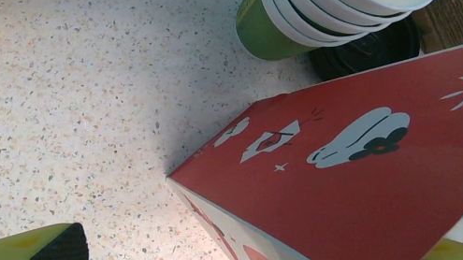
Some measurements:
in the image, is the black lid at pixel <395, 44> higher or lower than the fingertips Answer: higher
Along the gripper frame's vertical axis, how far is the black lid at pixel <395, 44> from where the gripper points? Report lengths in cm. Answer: down: 2.6
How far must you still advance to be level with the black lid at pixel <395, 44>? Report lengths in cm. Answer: 26.3
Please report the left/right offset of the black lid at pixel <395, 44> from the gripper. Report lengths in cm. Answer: right: 15.5
